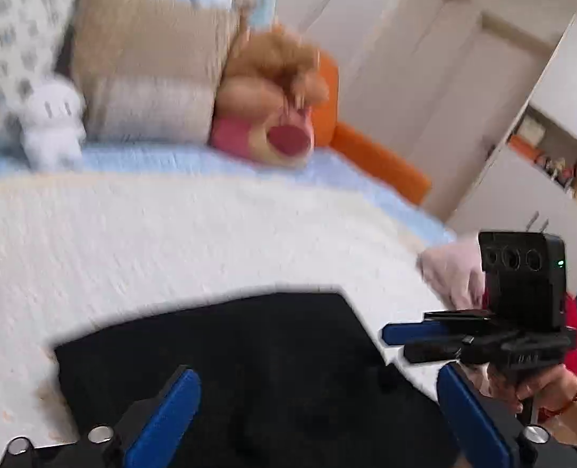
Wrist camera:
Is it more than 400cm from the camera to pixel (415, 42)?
Nope.
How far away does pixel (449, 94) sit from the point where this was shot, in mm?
2229mm.
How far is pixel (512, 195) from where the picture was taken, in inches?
Somewhere near 64.7in.
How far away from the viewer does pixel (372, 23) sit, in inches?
56.5in or so.
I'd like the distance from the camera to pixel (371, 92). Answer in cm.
Depth: 186.5cm.
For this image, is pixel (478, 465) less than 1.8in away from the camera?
Nope.
